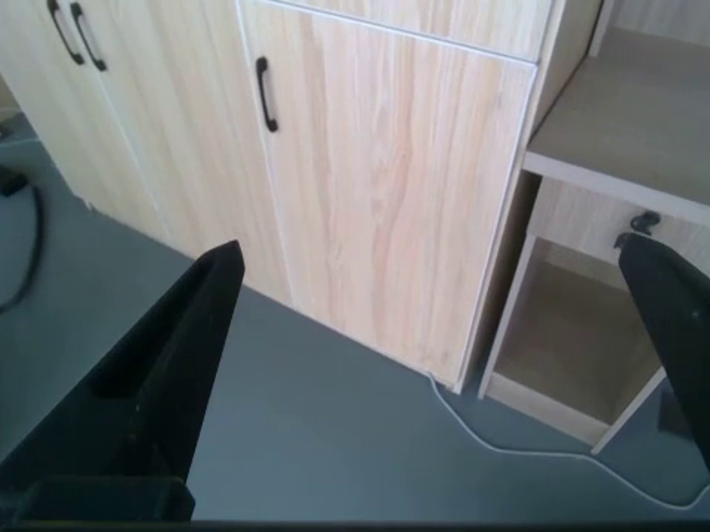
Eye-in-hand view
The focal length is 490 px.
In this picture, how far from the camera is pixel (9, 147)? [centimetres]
Estimated at 177.3 centimetres.
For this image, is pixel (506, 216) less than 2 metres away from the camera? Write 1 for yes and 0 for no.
1
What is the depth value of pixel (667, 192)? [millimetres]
I'd estimate 566 millimetres.
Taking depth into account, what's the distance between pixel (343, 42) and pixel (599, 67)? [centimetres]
My estimate is 42.6 centimetres.
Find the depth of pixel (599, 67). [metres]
Depth: 0.769 metres.
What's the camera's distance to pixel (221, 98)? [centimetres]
Pixel (221, 98) sits about 86.2 centimetres away.
